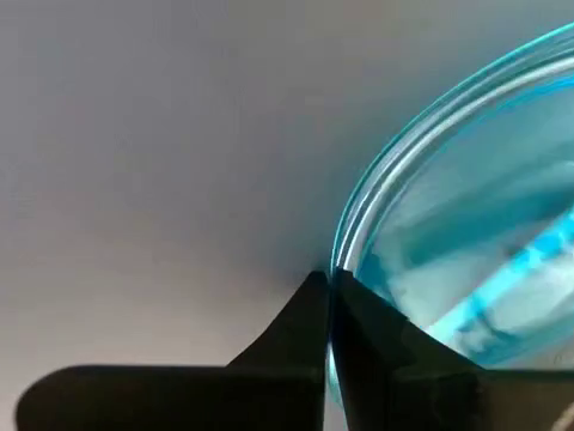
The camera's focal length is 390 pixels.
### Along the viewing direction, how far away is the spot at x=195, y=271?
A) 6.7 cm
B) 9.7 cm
B

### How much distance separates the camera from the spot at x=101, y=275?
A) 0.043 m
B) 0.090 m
B

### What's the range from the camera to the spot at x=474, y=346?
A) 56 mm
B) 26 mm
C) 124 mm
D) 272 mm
C

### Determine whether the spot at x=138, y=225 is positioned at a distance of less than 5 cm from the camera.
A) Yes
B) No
B

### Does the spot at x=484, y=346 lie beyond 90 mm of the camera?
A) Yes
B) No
A

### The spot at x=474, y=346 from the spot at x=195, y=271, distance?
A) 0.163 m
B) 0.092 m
B

